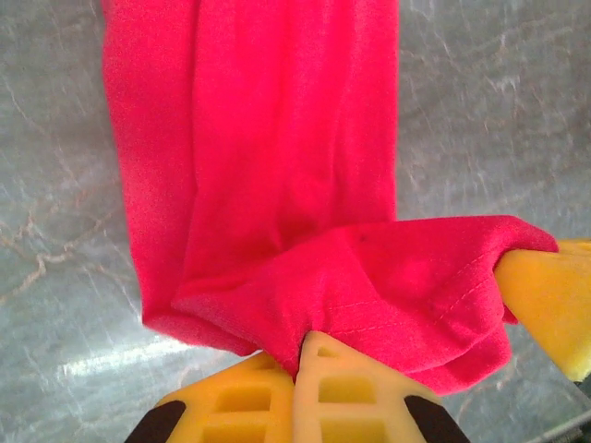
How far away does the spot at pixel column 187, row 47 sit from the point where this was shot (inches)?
6.7in
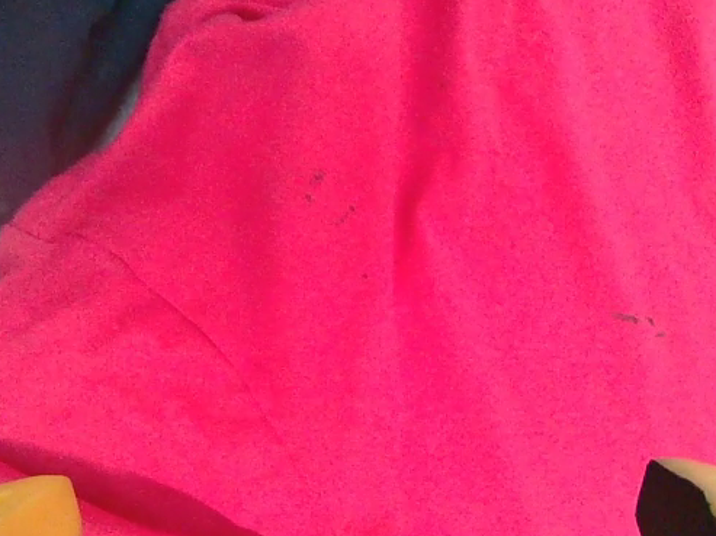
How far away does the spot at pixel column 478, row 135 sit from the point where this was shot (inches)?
8.9in
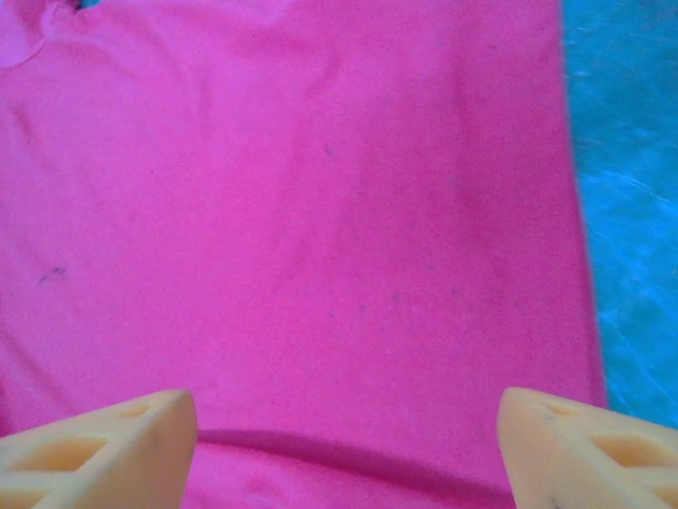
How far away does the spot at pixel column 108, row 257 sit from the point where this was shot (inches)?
12.5in
